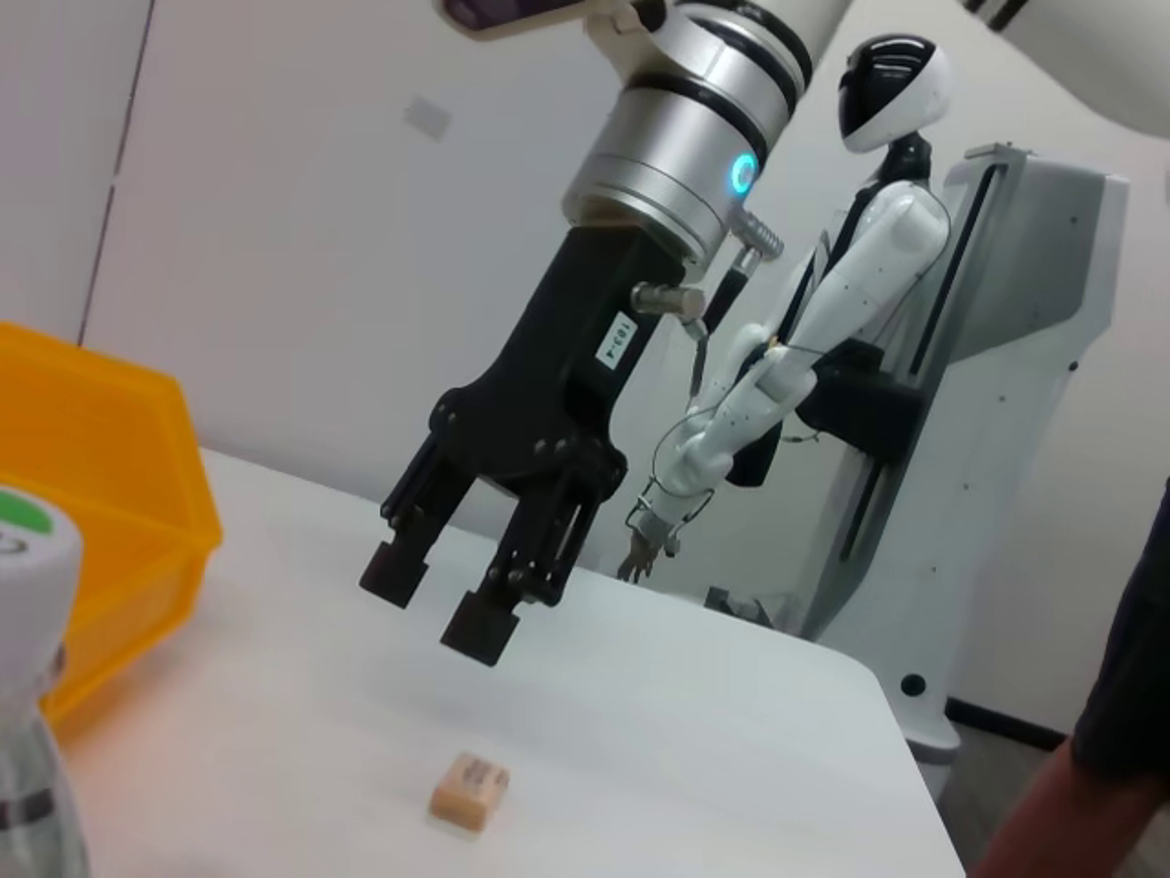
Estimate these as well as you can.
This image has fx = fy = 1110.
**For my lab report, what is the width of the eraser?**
23 mm or so.

